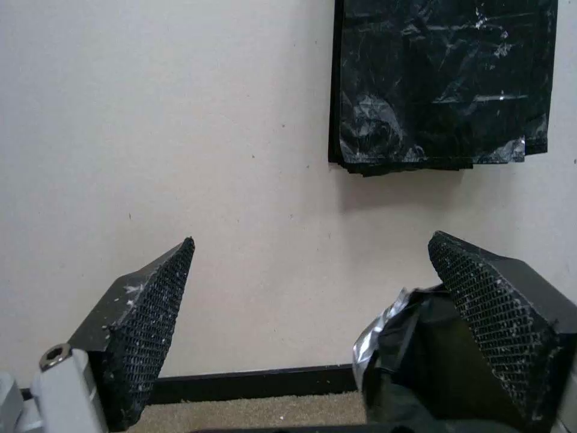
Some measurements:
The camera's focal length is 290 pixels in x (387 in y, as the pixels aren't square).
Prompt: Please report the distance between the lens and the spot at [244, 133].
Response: Approx. 55.9 cm

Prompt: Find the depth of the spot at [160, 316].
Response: Approx. 9.9 cm

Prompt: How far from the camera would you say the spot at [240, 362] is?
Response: Approx. 66.2 cm

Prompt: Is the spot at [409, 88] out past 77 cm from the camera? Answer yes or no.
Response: No

